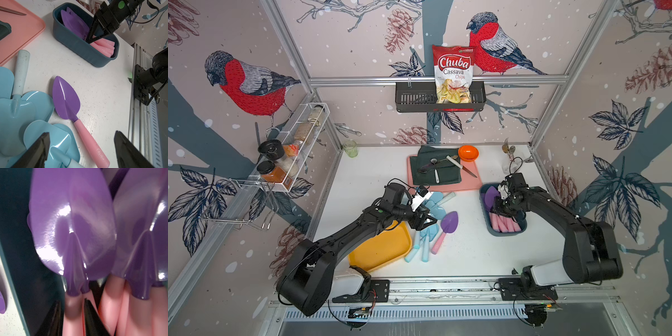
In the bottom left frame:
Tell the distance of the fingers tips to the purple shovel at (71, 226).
7.2 centimetres
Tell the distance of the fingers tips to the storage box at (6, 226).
9.1 centimetres
